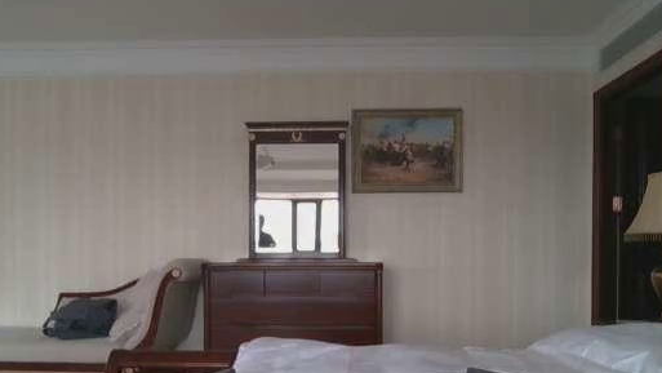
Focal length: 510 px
Q1. How far away does the dark bag seen at 83,319 sit from the point where this was shot? Round it.
A1. 11 feet

Q2. Check whether the dark bag seen at 83,319 measures more than 1.9 feet from side to side. True or false?
A2. False

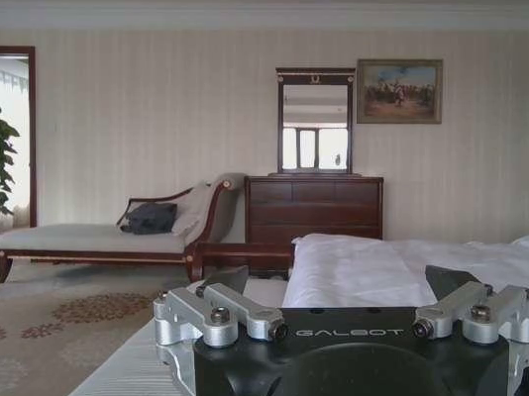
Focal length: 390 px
Q3. How far away does the black fabric seen at 153,218 sit from the point where this was shot? Round it.
A3. 10 feet

Q4. Check whether the black fabric seen at 153,218 measures more than 1.1 feet from side to side. True or false?
A4. False

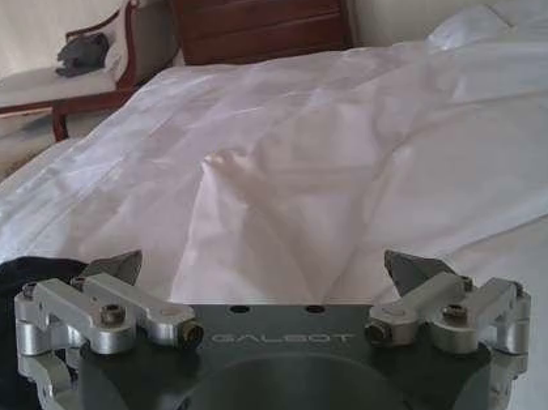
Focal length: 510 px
Q5. How far away does the black cloth seen at 81,55 sit from the point where this was shot? Round it.
A5. 12 feet

Q6. Check whether the black cloth seen at 81,55 measures more than 3 feet from side to side. True or false?
A6. False

